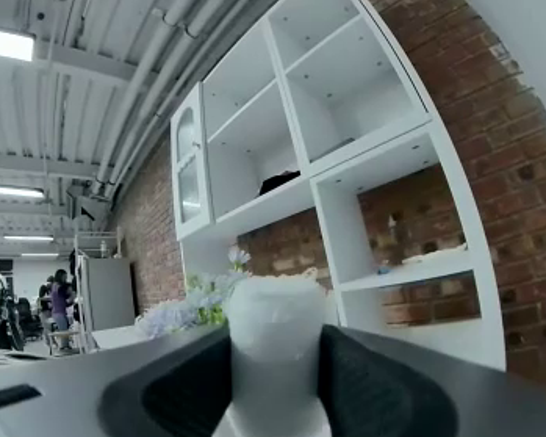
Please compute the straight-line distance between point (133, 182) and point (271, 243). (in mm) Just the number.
2474
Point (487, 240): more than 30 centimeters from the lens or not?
yes
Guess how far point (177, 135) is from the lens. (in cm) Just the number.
105.0
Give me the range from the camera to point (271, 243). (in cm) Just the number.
102.3
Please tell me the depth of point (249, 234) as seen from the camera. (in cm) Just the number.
112.7
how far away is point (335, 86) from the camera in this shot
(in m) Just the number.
0.665
